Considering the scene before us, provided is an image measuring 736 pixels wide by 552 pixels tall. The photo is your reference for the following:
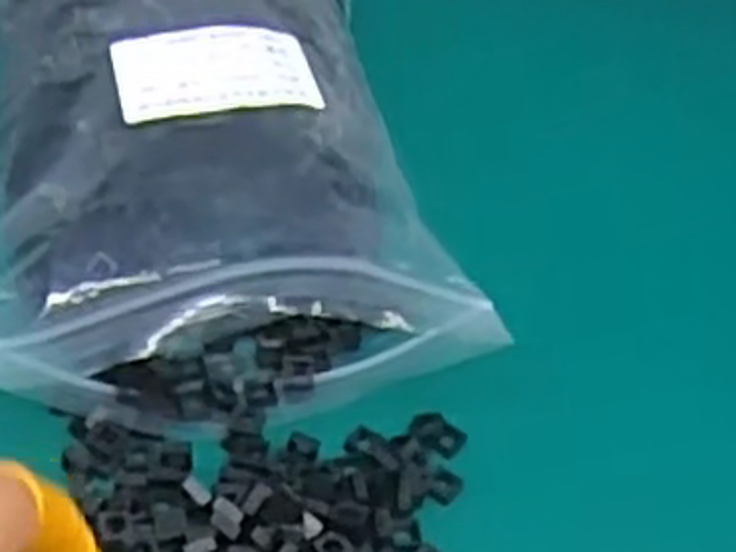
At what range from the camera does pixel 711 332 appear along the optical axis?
46.3 cm

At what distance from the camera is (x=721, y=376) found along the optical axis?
0.450 meters

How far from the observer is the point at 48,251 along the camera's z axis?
381 mm

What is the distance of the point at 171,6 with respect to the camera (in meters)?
0.437

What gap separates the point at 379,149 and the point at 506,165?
10.2cm

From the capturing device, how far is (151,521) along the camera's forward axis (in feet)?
1.114

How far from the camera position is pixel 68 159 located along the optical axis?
396mm

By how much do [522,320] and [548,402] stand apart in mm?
33

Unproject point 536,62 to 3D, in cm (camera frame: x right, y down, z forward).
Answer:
(6.6, -8.5, 55.0)

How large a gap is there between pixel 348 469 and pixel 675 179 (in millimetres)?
212

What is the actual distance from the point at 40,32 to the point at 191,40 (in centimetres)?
5.4

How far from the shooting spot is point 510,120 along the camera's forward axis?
53.3 centimetres

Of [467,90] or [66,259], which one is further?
[467,90]

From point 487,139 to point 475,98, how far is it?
19 mm

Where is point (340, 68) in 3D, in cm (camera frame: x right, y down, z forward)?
(-0.9, -6.7, 44.1)

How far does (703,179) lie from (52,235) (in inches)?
9.83

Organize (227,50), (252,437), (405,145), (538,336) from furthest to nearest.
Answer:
(405,145) > (538,336) > (227,50) > (252,437)

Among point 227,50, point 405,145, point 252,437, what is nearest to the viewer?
point 252,437

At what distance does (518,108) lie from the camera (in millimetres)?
535

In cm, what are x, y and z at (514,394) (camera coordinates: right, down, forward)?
(4.8, 3.9, 45.0)

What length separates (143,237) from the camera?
1.304 ft

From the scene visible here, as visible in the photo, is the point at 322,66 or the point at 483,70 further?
the point at 483,70

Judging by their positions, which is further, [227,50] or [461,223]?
[461,223]
